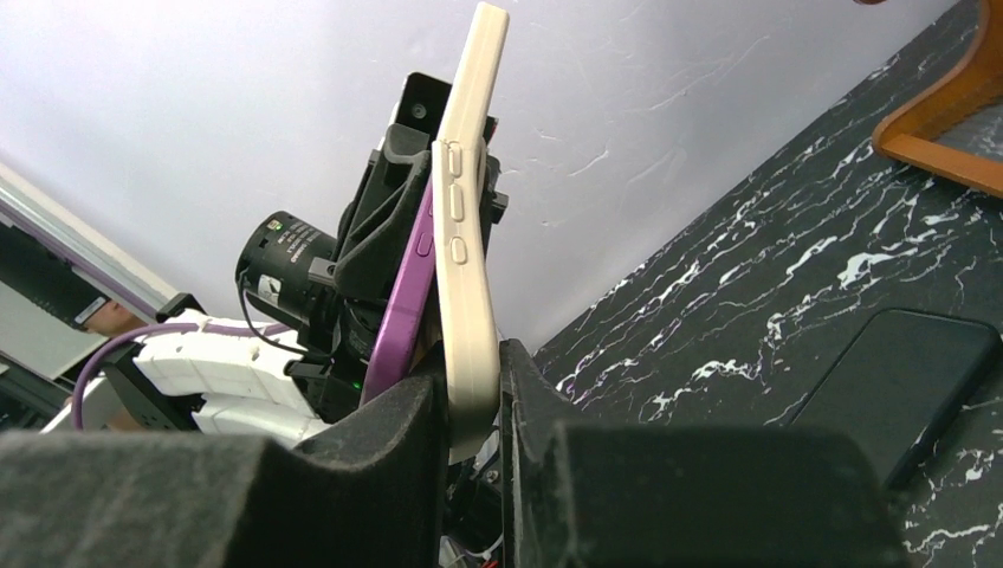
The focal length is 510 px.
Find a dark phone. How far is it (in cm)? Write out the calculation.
Pixel: (910, 369)
Opposite edges: (850, 344), (953, 419)
Apparent size = √((953 − 850)² + (419 − 344)²) = 127 px
Real size ≈ 7.6 cm
Depth = focal length × real size / apparent size = 510 × 7.6 / 127 = 30.5 cm
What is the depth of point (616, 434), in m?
0.03
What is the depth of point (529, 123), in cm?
64.4
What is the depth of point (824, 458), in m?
0.03
